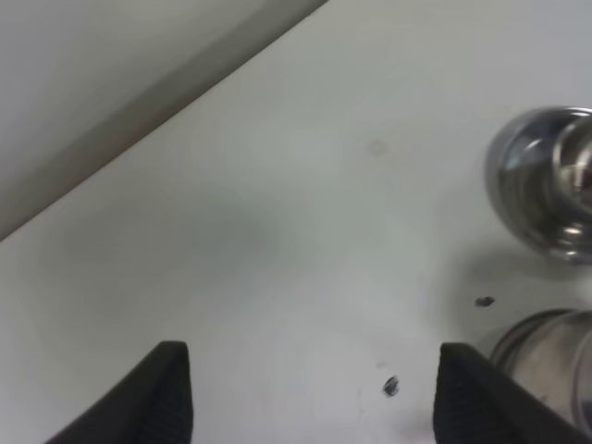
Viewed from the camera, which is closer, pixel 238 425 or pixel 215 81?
pixel 238 425

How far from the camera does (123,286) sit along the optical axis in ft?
1.057

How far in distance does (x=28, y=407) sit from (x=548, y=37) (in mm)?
379

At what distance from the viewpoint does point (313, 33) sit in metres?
0.367

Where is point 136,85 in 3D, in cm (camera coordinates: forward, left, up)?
(36.7, 10.7, 9.1)

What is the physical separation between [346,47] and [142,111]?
5.71 inches

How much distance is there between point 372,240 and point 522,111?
124 mm

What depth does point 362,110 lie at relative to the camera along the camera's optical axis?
34.9cm

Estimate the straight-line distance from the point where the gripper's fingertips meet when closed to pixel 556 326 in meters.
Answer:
0.179

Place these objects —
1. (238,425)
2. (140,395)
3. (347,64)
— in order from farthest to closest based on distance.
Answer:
(347,64) → (238,425) → (140,395)

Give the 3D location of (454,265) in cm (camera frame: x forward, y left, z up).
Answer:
(31.8, -8.7, -2.2)

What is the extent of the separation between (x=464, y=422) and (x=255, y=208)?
0.787 ft

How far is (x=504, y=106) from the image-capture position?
0.347 metres

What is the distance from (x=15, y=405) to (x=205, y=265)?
4.95 inches

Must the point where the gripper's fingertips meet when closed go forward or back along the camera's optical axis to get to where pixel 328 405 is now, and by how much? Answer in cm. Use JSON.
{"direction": "forward", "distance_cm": 17.3}

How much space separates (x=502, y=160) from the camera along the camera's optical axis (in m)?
0.331

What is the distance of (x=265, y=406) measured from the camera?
0.299 metres

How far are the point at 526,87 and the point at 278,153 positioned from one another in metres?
0.159

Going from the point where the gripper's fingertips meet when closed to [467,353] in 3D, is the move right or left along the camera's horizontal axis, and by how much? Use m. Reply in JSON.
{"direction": "right", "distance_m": 0.030}

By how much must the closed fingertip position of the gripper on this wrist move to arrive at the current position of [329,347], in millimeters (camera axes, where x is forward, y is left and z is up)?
(183, -12, -36)

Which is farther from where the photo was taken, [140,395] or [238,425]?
[238,425]

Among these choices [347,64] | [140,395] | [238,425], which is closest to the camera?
[140,395]

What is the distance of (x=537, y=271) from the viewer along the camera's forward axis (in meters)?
0.315

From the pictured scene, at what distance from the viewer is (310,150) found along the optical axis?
1.124ft

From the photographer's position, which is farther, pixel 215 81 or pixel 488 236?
pixel 215 81

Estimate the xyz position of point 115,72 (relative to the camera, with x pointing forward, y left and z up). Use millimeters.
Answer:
(345, 113, 94)

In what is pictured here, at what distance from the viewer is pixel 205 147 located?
13.63 inches
